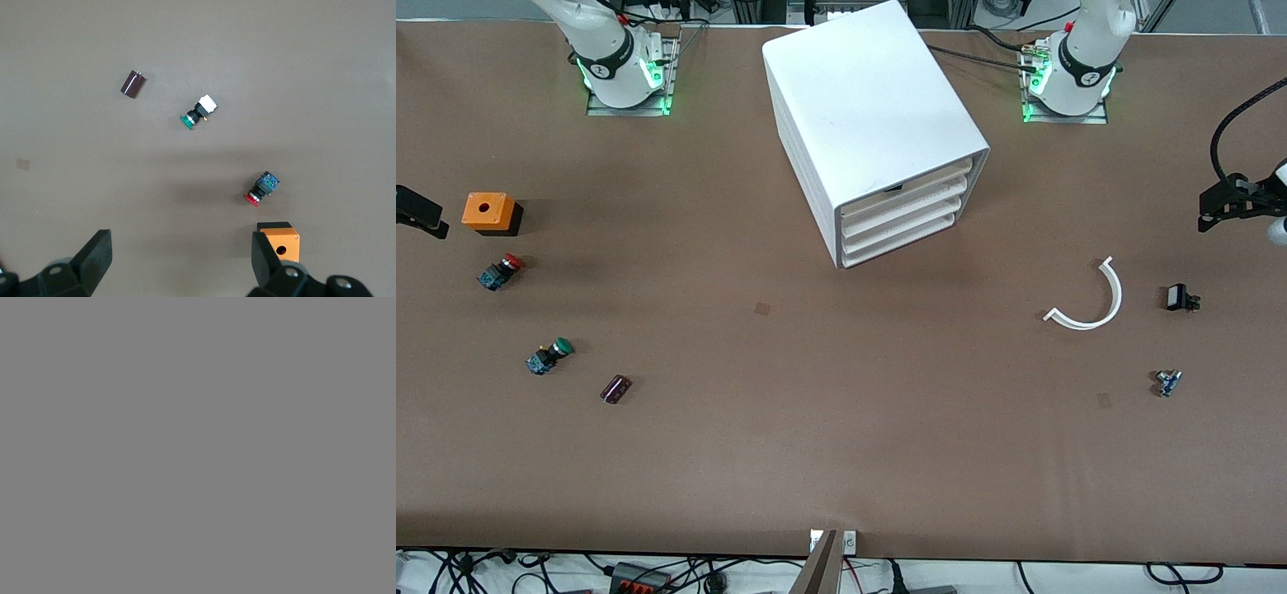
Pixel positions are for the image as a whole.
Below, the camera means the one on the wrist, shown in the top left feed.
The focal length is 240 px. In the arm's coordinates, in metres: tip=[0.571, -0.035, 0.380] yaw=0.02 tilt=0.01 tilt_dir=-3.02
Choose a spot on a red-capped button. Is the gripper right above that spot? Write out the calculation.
Red-capped button: pixel (262, 188)
Going straight down, the gripper lands at: (195, 155)
Offset right in the picture ≈ 0.147 m
Offset up in the picture ≈ -0.070 m
Picture right, in the arm's axes = (cos(yaw), sin(yaw)) = (cos(0.02), sin(0.02)) = (1.000, 0.020)
Picture up, in the arm's axes = (-sin(yaw), cos(yaw)) = (-0.020, 1.000)
Move = offset right × picture right + offset up × picture up = 0.147 × (1.000, 0.020) + (-0.070) × (-0.020, 1.000) = (0.148, -0.067) m
New position = tip + move = (0.571, -0.035) + (0.148, -0.067) = (0.719, -0.102) m
Distance to move = √(0.148² + (-0.067)²) = 0.162 m
Lined up (within 0.02 m)? 0.162 ≥ 0.02, so no
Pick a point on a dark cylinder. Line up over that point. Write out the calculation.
Dark cylinder: pixel (133, 82)
Going straight down, the gripper lands at: (195, 155)
Offset right in the picture ≈ -0.126 m
Offset up in the picture ≈ 0.160 m
Picture right, in the arm's axes = (cos(yaw), sin(yaw)) = (cos(0.02), sin(0.02)) = (1.000, 0.020)
Picture up, in the arm's axes = (-sin(yaw), cos(yaw)) = (-0.020, 1.000)
Move = offset right × picture right + offset up × picture up = -0.126 × (1.000, 0.020) + 0.160 × (-0.020, 1.000) = (-0.129, 0.157) m
New position = tip + move = (0.571, -0.035) + (-0.129, 0.157) = (0.442, 0.122) m
Distance to move = √((-0.129)² + 0.157²) = 0.203 m
Lined up before moving (within 0.02 m)? 0.203 ≥ 0.02, so no
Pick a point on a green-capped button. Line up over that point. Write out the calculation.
Green-capped button: pixel (198, 112)
Going straight down, the gripper lands at: (195, 155)
Offset right in the picture ≈ 0.008 m
Offset up in the picture ≈ 0.096 m
Picture right, in the arm's axes = (cos(yaw), sin(yaw)) = (cos(0.02), sin(0.02)) = (1.000, 0.020)
Picture up, in the arm's axes = (-sin(yaw), cos(yaw)) = (-0.020, 1.000)
Move = offset right × picture right + offset up × picture up = 0.008 × (1.000, 0.020) + 0.096 × (-0.020, 1.000) = (0.006, 0.096) m
New position = tip + move = (0.571, -0.035) + (0.006, 0.096) = (0.577, 0.061) m
Distance to move = √(0.006² + 0.096²) = 0.096 m
Lined up before moving (within 0.02 m)? 0.096 ≥ 0.02, so no
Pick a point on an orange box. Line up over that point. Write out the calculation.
Orange box: pixel (281, 243)
Going straight down, the gripper lands at: (195, 155)
Offset right in the picture ≈ 0.182 m
Offset up in the picture ≈ -0.182 m
Picture right, in the arm's axes = (cos(yaw), sin(yaw)) = (cos(0.02), sin(0.02)) = (1.000, 0.020)
Picture up, in the arm's axes = (-sin(yaw), cos(yaw)) = (-0.020, 1.000)
Move = offset right × picture right + offset up × picture up = 0.182 × (1.000, 0.020) + (-0.182) × (-0.020, 1.000) = (0.186, -0.178) m
New position = tip + move = (0.571, -0.035) + (0.186, -0.178) = (0.757, -0.213) m
Distance to move = √(0.186² + (-0.178)²) = 0.257 m
Lined up before moving (within 0.02 m)? 0.257 ≥ 0.02, so no
